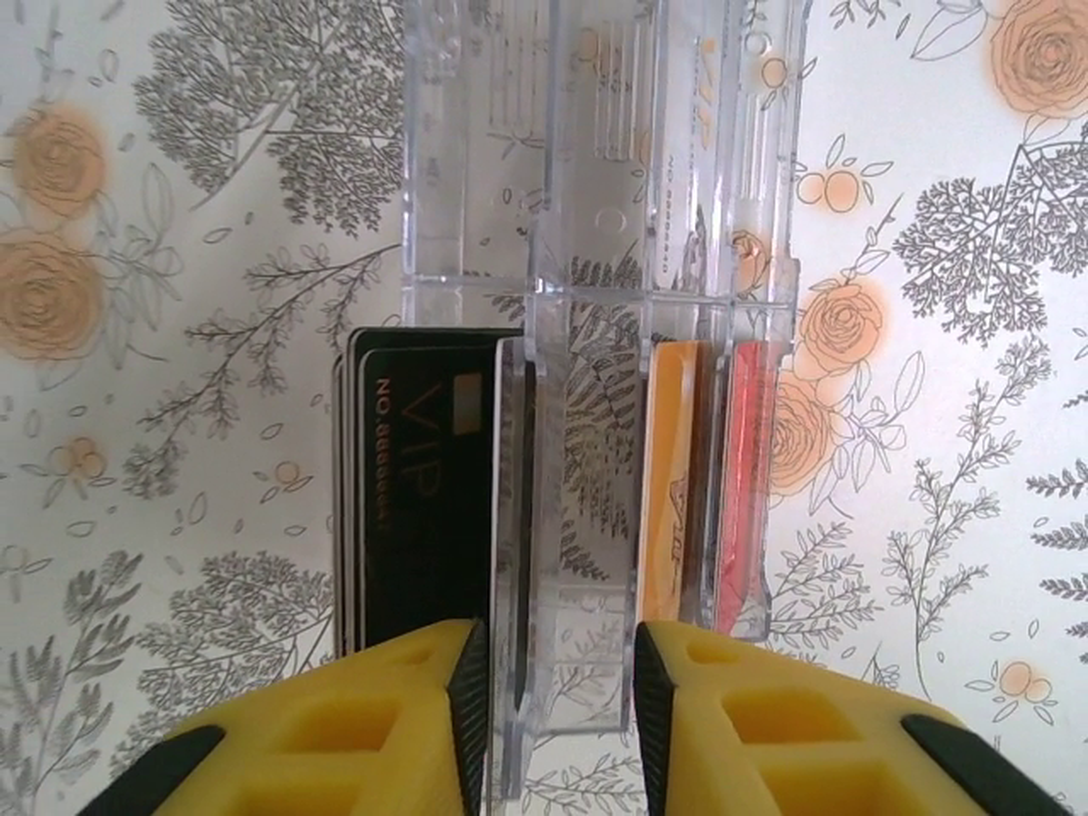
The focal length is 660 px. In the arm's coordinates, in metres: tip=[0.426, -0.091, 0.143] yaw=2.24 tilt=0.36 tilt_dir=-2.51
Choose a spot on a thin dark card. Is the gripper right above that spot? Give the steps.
Thin dark card: pixel (429, 398)
Going straight down, the gripper lands at: (554, 477)
Gap right in the picture ≈ -0.021 m
Gap up in the picture ≈ 0.035 m
Picture right, in the arm's axes = (cos(yaw), sin(yaw)) = (cos(2.24), sin(2.24)) = (-0.620, 0.784)
Picture up, in the arm's axes = (-sin(yaw), cos(yaw)) = (-0.784, -0.620)
Move = gap right * picture right + gap up * picture up = -0.021 * (-0.620, 0.784) + 0.035 * (-0.784, -0.620) = (-0.014, -0.038) m
Goal = tip + move = (0.426, -0.091) + (-0.014, -0.038) = (0.412, -0.129) m
Length of the move = sqrt((-0.014)^2 + (-0.038)^2) = 0.040 m
Lined up (within 0.02 m)? 0.040 >= 0.02, so no
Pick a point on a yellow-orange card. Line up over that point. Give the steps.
Yellow-orange card: pixel (655, 570)
Going straight down, the gripper lands at: (554, 477)
Gap right in the picture ≈ 0.023 m
Gap up in the picture ≈ -0.010 m
Picture right, in the arm's axes = (cos(yaw), sin(yaw)) = (cos(2.24), sin(2.24)) = (-0.620, 0.784)
Picture up, in the arm's axes = (-sin(yaw), cos(yaw)) = (-0.784, -0.620)
Move = gap right * picture right + gap up * picture up = 0.023 * (-0.620, 0.784) + (-0.010) * (-0.784, -0.620) = (-0.006, 0.024) m
Goal = tip + move = (0.426, -0.091) + (-0.006, 0.024) = (0.420, -0.067) m
Length of the move = sqrt((-0.006)^2 + 0.024^2) = 0.025 m
Lined up already (within 0.02 m)? 0.025 >= 0.02, so no
